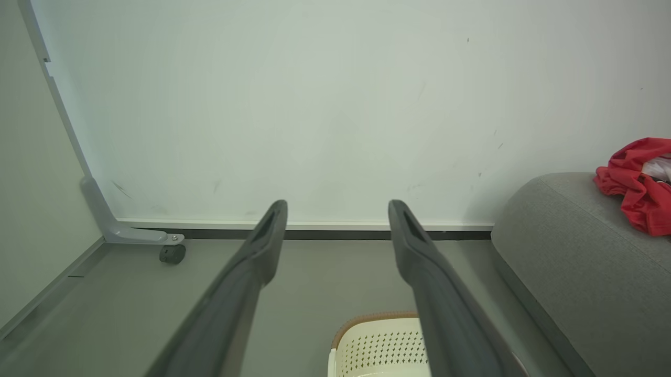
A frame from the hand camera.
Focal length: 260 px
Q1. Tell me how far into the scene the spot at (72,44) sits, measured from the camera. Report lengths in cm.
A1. 50.0 centimeters

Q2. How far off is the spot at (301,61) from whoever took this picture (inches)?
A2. 22.5 inches

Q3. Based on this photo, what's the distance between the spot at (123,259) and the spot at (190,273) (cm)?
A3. 20.6 centimeters

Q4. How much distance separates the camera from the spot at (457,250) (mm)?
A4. 854 millimeters

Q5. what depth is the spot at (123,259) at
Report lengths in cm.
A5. 70.1 centimeters

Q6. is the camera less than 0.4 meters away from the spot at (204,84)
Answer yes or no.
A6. No

